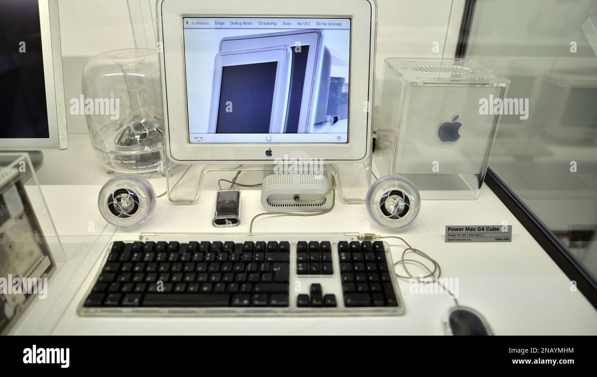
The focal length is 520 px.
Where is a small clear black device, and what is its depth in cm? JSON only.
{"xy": [227, 208], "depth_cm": 91.6}
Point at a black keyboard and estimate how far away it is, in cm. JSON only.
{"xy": [246, 277], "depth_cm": 73.5}
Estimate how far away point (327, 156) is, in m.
0.947
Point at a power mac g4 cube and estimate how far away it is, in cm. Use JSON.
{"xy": [441, 123], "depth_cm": 94.1}
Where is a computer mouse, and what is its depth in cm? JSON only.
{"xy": [465, 322], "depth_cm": 67.8}
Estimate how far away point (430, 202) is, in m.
0.976
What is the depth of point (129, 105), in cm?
110.1
